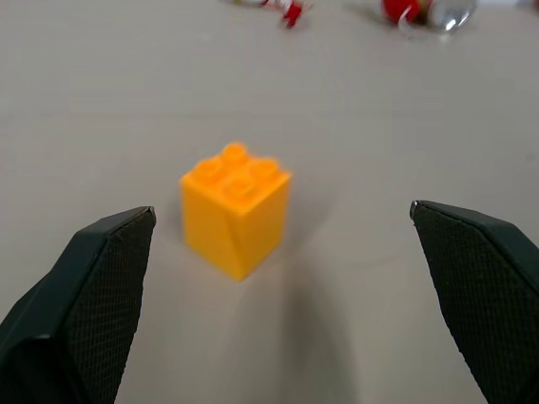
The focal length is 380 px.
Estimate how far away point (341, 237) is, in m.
0.18
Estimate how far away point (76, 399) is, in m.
0.06
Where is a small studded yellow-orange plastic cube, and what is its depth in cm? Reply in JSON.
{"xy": [236, 192], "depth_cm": 14.4}
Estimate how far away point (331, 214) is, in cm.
19.1
